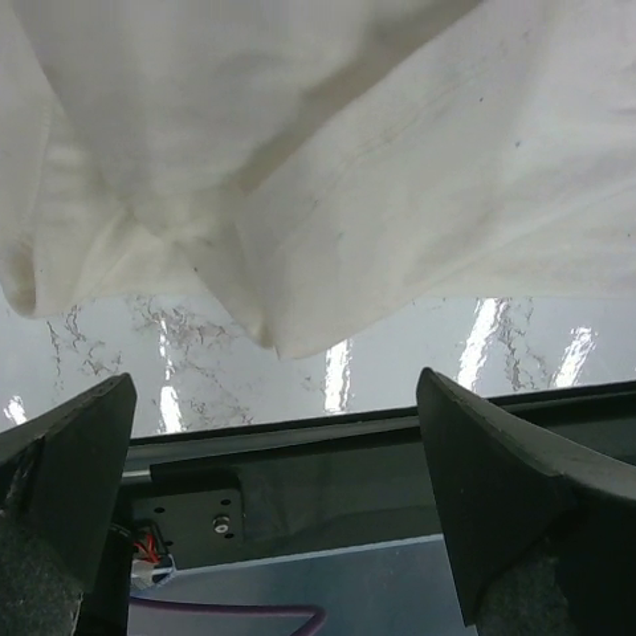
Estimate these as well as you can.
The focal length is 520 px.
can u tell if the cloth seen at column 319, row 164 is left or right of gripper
Confirmed: right.
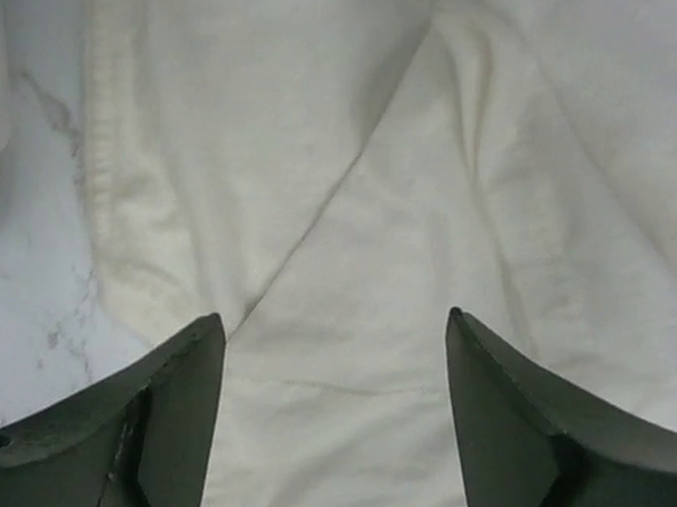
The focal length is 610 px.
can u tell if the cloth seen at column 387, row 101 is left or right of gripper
Confirmed: right.
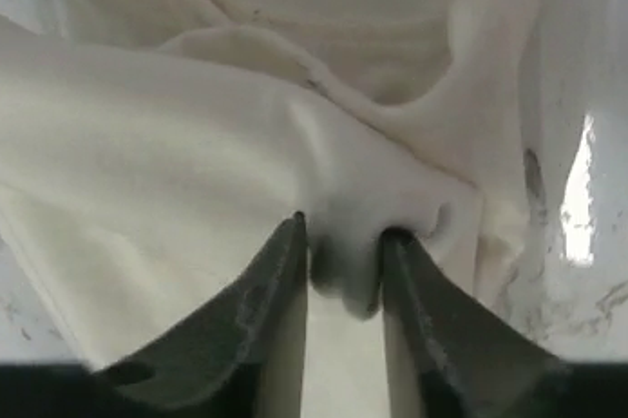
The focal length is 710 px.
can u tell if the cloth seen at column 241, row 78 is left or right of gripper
Confirmed: left.
